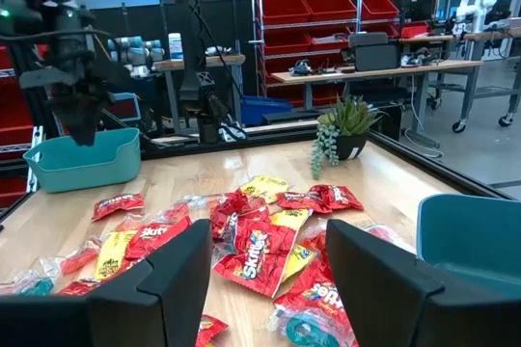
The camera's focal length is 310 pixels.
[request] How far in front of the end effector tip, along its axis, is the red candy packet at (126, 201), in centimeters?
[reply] 36.7
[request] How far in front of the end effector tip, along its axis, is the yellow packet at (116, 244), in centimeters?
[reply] 23.7
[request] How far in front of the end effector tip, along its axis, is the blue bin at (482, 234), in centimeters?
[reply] 16.1
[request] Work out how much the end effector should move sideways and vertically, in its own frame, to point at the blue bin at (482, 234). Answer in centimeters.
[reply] 21.8 to the right, 9.9 down
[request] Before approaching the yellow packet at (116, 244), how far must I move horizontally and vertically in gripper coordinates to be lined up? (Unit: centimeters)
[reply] 16.6 to the left, 15.9 down
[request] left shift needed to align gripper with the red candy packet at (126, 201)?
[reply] yes
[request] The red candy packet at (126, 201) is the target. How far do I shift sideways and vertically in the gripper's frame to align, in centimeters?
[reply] 19.8 to the left, 16.2 down
